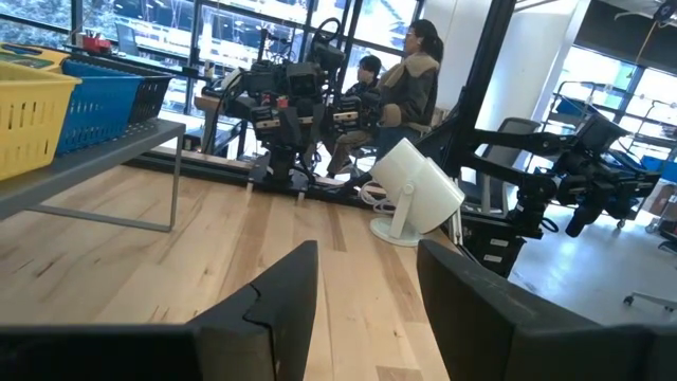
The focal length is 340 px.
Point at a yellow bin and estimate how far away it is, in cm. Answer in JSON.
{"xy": [36, 90], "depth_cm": 18.3}
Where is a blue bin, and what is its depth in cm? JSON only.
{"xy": [102, 98], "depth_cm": 26.6}
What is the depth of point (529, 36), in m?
4.005
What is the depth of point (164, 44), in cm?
361.9
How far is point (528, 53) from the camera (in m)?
4.028
